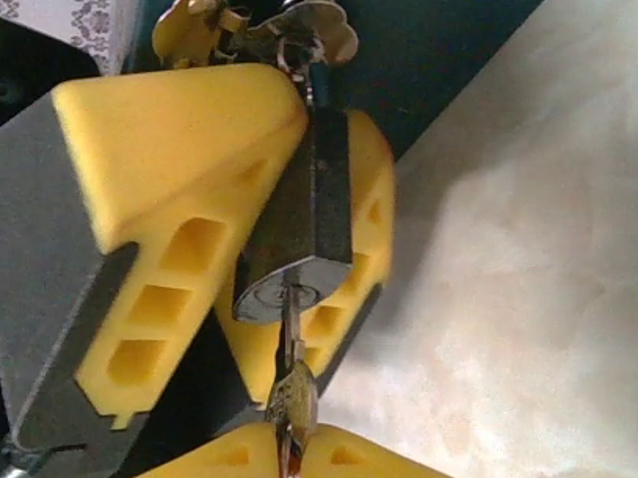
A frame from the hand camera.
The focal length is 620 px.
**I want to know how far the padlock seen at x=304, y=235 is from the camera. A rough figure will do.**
Roughly 10 centimeters

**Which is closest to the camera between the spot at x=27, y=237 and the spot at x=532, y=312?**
The spot at x=27, y=237

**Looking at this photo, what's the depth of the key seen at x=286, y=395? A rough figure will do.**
Roughly 9 centimeters

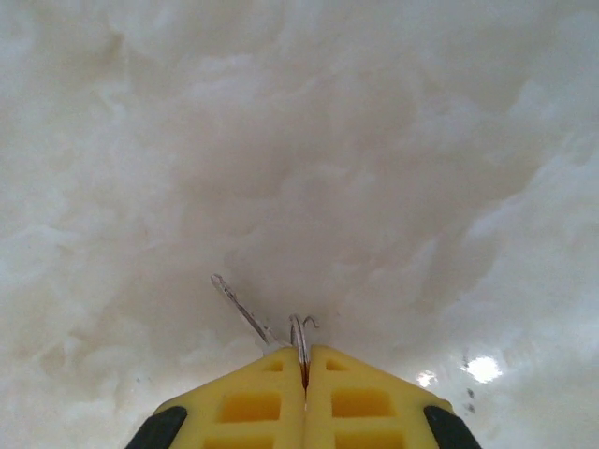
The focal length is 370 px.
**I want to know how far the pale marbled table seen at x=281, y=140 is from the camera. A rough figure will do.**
Roughly 10 centimeters

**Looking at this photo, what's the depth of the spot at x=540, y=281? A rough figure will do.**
Roughly 10 centimeters

